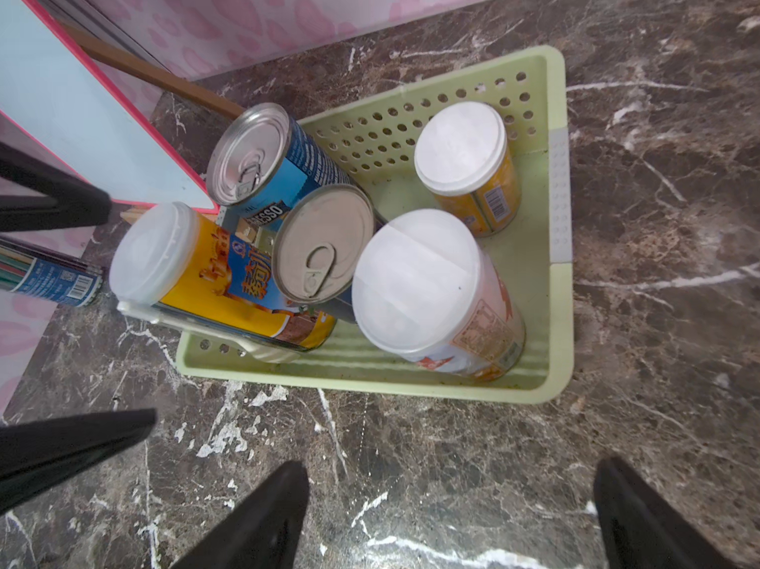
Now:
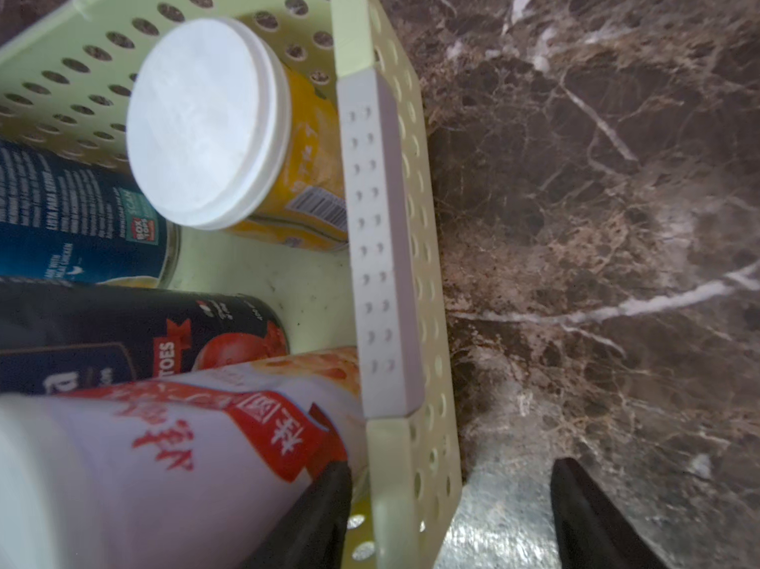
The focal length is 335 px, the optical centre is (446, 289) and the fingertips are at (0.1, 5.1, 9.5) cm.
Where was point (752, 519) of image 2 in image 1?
[757, 415]
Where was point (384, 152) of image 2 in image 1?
[569, 160]
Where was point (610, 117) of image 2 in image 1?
[670, 177]
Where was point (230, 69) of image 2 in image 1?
[483, 123]
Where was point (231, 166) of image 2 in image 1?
[478, 164]
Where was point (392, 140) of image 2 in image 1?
[569, 158]
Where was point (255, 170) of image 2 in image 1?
[488, 168]
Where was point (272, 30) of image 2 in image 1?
[505, 107]
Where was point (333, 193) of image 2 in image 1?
[504, 193]
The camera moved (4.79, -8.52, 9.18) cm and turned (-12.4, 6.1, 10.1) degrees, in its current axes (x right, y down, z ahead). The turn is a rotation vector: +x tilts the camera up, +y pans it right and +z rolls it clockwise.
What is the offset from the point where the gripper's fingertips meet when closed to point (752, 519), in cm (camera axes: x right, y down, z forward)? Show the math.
In image 1: (757, 415)
Lens distortion: small
Corrected for the turn = (757, 415) rotated by (12.4, -6.1, -10.1) degrees = (696, 285)
Shift in y = 285 - 519 = -234 px
Pixels from centre = 285 - 289 = -4 px
Depth = (focal length · move down - pixels from centre · move ahead) / shift = (335 · (-8.52) - (-4) · 9.18) / (-234) = (-2854.2 - (-36.72)) / (-234) = -2817.48 / (-234) = 12.0 cm
Right of the camera ≈ 11.0 cm
Down from the camera ≈ 7.7 cm
From the fingertips = (right, down, depth) - fingertips = (11.0, 7.7, 12.0) - (0.1, 5.1, 9.5) = (10.9, 2.6, 2.5) cm
If I closed now, would that point be between the fingertips? no
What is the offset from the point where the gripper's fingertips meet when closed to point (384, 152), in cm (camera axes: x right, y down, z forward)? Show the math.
In image 1: (569, 160)
Lens distortion: small
Corrected for the turn = (569, 160) rotated by (12.4, -6.1, -10.1) degrees = (509, 54)
Shift in x = 509 - 384 = 125 px
Pixels from centre = 509 - 446 = 63 px
Depth = (focal length · move right - pixels from centre · move ahead) / shift = (335 · 4.79 - 63 · 9.18) / 125 = (1604.65 - 578.34) / 125 = 1026.31 / 125 = 8.2 cm
Right of the camera ≈ -1.5 cm
Down from the camera ≈ -3.1 cm
From the fingertips = (right, down, depth) - fingertips = (-1.5, -3.1, 8.2) - (0.1, 5.1, 9.5) = (-1.6, -8.2, -1.3) cm
If I closed now, would that point be between the fingertips? no
